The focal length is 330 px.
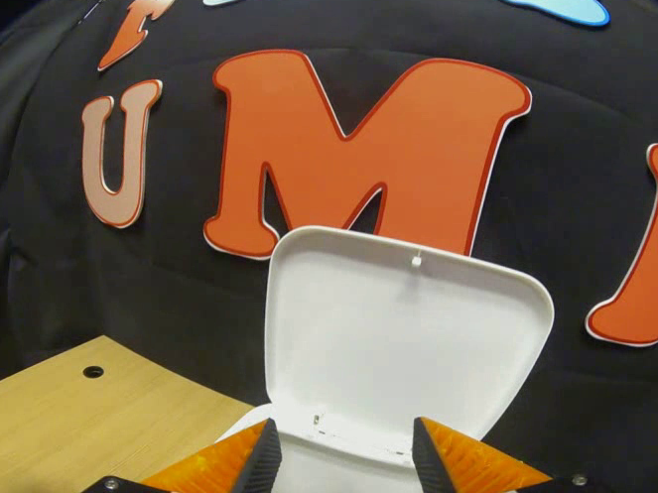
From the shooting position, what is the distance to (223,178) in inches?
14.01

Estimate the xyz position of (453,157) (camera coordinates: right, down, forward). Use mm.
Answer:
(112, -97, 270)

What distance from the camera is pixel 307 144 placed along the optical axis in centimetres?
30.9

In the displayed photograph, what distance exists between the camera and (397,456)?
17.9 centimetres

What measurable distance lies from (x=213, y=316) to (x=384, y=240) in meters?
0.363

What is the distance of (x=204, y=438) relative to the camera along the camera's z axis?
415 millimetres

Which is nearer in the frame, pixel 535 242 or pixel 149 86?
pixel 535 242

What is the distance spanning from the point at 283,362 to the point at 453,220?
0.208 meters

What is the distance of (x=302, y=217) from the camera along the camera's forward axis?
0.335 meters

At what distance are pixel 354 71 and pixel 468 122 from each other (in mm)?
126

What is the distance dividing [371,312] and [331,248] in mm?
50

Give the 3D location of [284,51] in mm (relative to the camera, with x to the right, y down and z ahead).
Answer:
(-52, -251, 290)

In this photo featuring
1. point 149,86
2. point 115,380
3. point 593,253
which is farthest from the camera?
point 115,380

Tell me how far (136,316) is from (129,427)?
250mm

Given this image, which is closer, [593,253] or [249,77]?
[593,253]

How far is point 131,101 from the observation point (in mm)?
377

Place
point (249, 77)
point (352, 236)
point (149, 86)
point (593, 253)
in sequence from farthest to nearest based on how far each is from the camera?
point (149, 86) → point (249, 77) → point (593, 253) → point (352, 236)

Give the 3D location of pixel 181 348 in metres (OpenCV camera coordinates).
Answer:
(-0.281, 0.207, 0.523)

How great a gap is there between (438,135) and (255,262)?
0.260m

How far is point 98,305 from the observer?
607 mm

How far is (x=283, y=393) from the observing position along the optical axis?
225 millimetres

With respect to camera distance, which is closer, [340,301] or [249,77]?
[340,301]

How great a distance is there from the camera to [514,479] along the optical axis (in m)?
0.064
